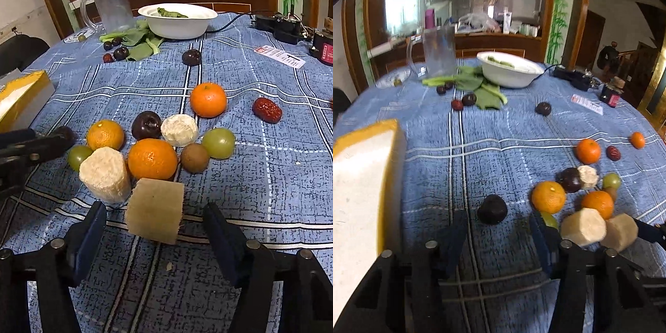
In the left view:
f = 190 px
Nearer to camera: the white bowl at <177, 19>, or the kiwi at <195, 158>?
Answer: The kiwi.
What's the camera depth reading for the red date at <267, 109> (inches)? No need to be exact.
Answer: Around 6 in.
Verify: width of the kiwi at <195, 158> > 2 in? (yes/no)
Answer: No.
